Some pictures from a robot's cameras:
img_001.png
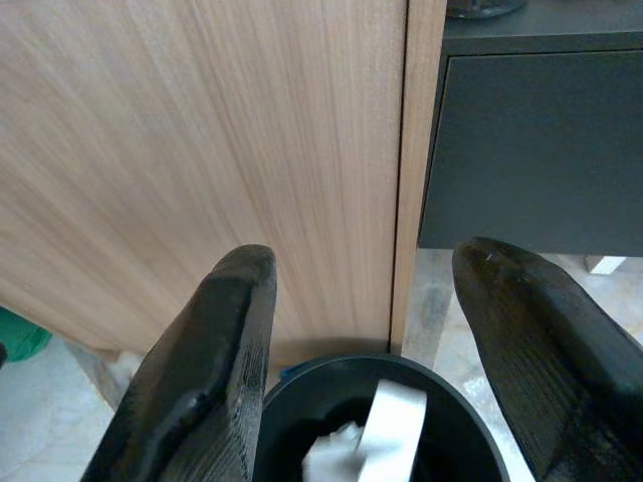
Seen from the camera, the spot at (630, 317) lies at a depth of seven hundred eighty-one millimetres.
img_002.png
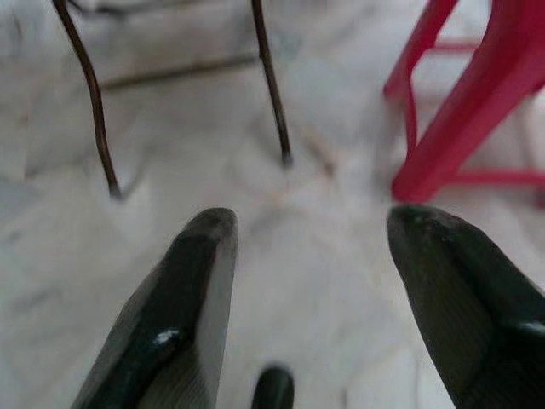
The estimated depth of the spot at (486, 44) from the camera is four hundred eighty-seven millimetres.
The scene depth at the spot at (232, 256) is ninety-two millimetres.
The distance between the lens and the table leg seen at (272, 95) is eight hundred nineteen millimetres.
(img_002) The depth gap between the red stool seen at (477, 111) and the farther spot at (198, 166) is three hundred thirty-eight millimetres.
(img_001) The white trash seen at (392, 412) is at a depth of five hundred six millimetres.
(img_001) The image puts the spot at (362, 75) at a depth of two hundred four millimetres.
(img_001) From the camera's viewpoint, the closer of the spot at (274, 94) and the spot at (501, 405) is the spot at (501, 405).
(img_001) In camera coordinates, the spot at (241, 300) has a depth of sixty-seven millimetres.
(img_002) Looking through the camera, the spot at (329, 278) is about seven hundred forty-six millimetres away.
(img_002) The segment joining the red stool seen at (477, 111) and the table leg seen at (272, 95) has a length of four hundred forty-five millimetres.
